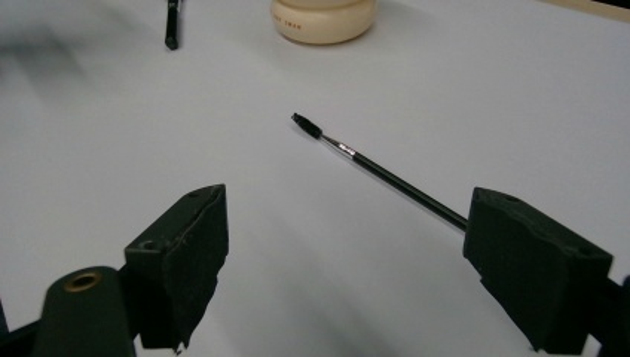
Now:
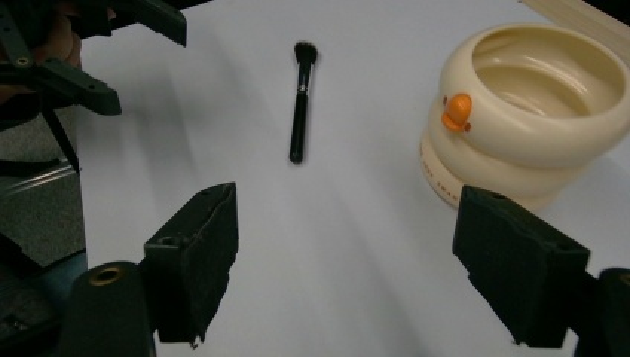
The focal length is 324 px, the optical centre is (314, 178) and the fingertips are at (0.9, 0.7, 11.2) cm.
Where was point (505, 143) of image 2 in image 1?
out of view
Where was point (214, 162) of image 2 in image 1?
[105, 69]
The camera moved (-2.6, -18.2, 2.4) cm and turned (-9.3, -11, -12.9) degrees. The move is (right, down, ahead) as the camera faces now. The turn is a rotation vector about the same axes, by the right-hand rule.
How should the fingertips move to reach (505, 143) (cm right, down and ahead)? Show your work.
Same point in image 1: out of view, so can't triangulate
Estimated depth ~ 16.8 cm
Right of the camera = (x - centre x) * depth / focal length = (505 - 314) * 16.8 / 324 = 9.9 cm
Down from the camera = (y - centre y) * depth / focal length = (143 - 178) * 16.8 / 324 = -1.8 cm
Offset = (right, down, depth) - fingertips = (9.9, -1.8, 16.8) - (0.9, 0.7, 11.2) = (9.0, -2.5, 5.6) cm
If I closed now, would that point be between the fingertips? no
